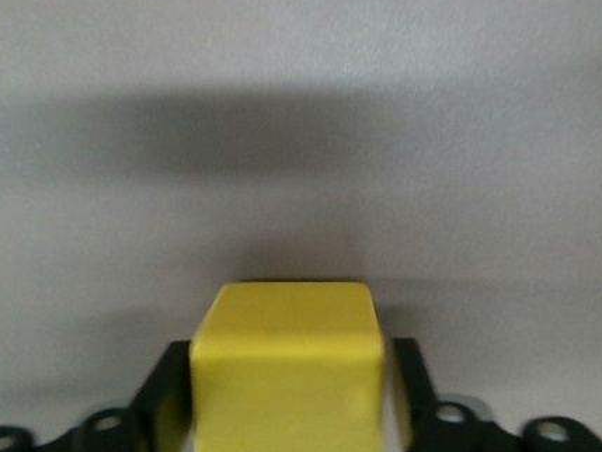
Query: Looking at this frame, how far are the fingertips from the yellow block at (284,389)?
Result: About 0.028 m.
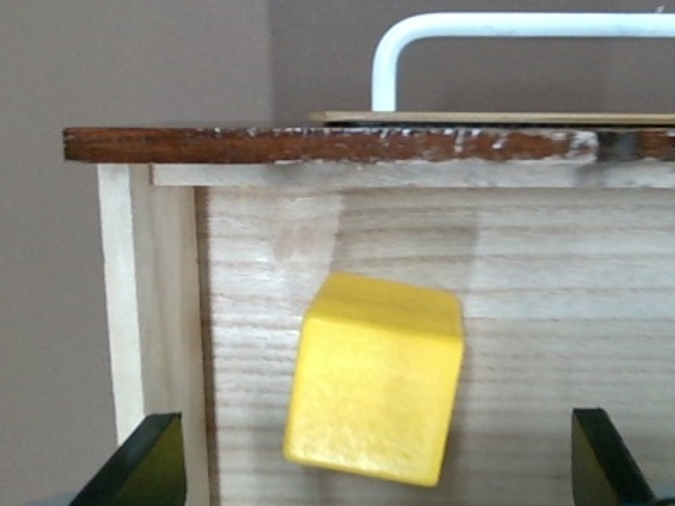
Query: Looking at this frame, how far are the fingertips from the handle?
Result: About 0.135 m.
